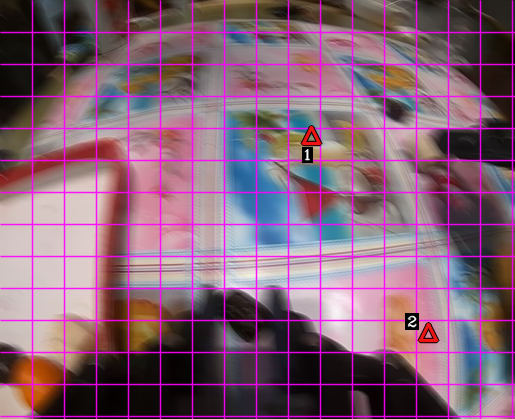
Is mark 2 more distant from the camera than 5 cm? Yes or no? Yes
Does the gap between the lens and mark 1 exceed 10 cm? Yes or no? Yes
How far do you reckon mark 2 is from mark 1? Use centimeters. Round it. 17
